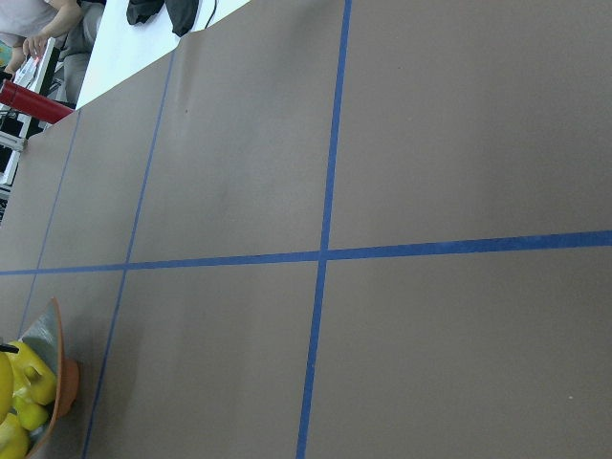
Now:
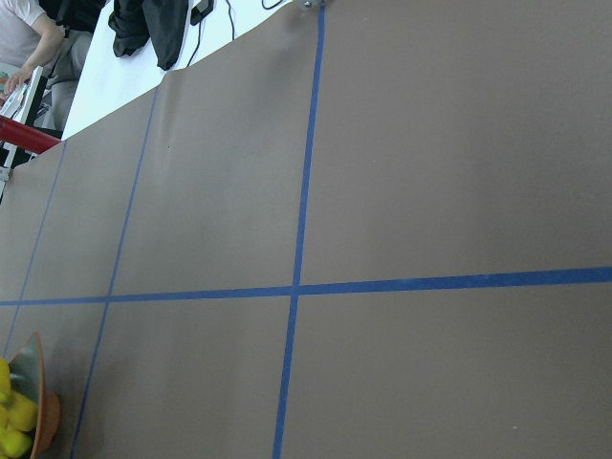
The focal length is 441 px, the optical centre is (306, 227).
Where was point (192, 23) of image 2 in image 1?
out of view
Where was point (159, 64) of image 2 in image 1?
[174, 30]
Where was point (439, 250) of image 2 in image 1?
[481, 210]
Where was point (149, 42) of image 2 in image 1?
[164, 8]
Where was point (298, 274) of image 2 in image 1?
[327, 239]
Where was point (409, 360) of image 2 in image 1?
[448, 326]
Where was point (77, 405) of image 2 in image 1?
[96, 373]
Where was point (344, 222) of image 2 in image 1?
[376, 183]
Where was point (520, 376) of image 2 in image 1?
[573, 342]
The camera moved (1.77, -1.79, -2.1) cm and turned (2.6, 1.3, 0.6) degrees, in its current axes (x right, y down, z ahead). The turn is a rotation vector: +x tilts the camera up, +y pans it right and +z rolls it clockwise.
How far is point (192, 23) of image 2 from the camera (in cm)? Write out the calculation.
Match in image 1: out of view, so can't triangulate
Depth by eye: about 104.7 cm
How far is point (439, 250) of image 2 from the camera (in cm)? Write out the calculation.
Match in image 1: (481, 210)
Lens distortion: small
Without the rotation = (481, 210) rotated by (-2.6, -1.3, -0.6) degrees = (469, 228)
Shift in x = 469 - 439 = 30 px
Pixels from centre = 469 - 306 = 163 px
Depth = (focal length * move right - pixels from centre * move ahead) / shift = (441 * 1.77 - 163 * (-2.1)) / 30 = (780.57 - (-342.3)) / 30 = 1122.87 / 30 = 37.4 cm
